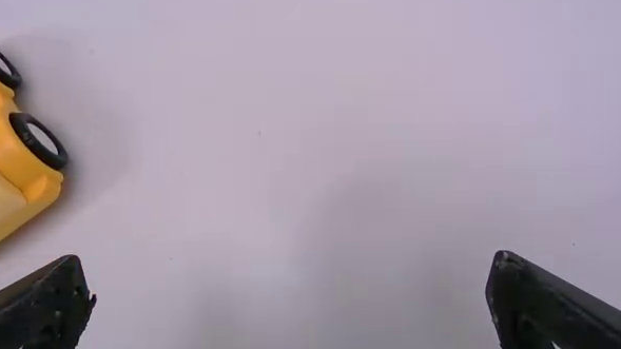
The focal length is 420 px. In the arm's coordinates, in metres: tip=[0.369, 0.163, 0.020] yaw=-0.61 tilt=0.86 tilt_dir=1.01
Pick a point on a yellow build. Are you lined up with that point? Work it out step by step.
Yellow build: at (5, 160)
Where the gripper would land if lowered straight down: (300, 287)
Error right in the image: about -0.100 m
Error up in the image: about 0.041 m
Image right, in the arm's axes = (cos(yaw), sin(yaw)) = (cos(-0.61), sin(-0.61)) = (0.820, -0.573)
Image up, in the arm's axes = (-sin(yaw), cos(yaw)) = (0.573, 0.820)
Move = error right * image right + error up * image up = -0.100 * (0.820, -0.573) + 0.041 * (0.573, 0.820) = (-0.059, 0.091) m
New position = tip + move = (0.369, 0.163) + (-0.059, 0.091) = (0.310, 0.254) m
Length of the move = sqrt((-0.059)^2 + 0.091^2) = 0.108 m
Lined up (within 0.02 m)? 0.108 >= 0.02, so no
